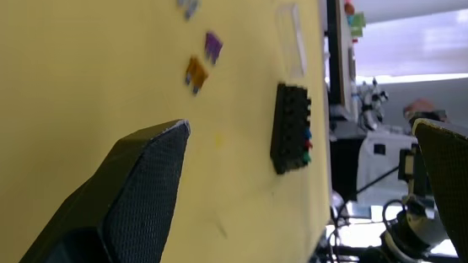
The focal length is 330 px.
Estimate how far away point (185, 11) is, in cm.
18.2
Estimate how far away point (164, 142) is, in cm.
8.2
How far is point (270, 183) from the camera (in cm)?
32.4
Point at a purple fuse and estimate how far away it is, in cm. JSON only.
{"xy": [212, 47], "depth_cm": 21.4}
